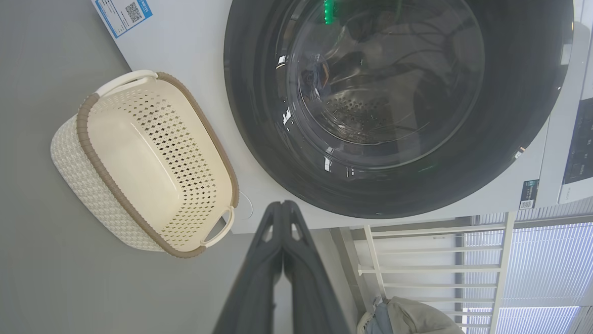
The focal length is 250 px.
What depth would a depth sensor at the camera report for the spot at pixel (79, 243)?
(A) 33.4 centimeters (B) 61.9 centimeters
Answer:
(A) 33.4 centimeters
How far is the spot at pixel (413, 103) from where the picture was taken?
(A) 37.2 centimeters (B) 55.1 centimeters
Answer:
(A) 37.2 centimeters
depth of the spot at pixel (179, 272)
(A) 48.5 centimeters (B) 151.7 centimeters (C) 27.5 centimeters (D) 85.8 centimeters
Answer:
(A) 48.5 centimeters
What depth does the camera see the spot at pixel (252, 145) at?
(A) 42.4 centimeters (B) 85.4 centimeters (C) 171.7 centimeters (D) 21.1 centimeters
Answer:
(A) 42.4 centimeters
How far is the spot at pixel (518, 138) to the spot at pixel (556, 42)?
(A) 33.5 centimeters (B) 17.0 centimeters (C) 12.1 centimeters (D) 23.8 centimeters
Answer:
(C) 12.1 centimeters
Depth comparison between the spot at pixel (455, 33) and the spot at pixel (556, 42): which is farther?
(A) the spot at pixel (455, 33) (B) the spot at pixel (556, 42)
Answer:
(A) the spot at pixel (455, 33)
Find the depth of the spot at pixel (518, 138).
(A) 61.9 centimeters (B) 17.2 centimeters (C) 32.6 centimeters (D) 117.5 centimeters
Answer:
(C) 32.6 centimeters
